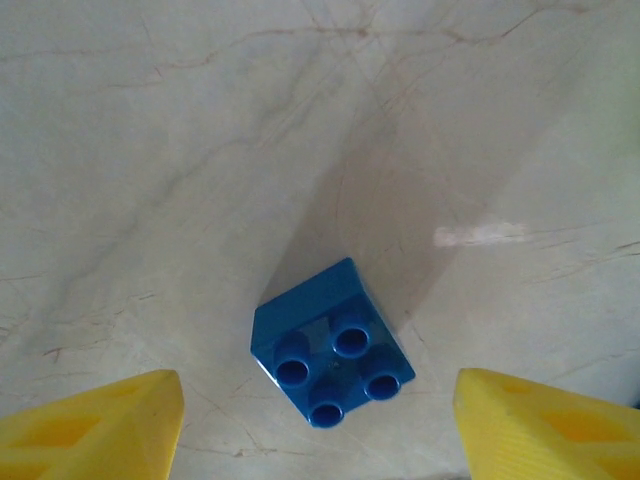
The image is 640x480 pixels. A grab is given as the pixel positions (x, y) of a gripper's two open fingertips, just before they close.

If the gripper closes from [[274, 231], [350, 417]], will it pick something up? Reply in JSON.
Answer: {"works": true}

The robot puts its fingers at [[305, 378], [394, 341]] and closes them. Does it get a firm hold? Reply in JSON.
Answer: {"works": false, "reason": "too_narrow"}

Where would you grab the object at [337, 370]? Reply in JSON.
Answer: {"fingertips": [[249, 379], [417, 285]]}

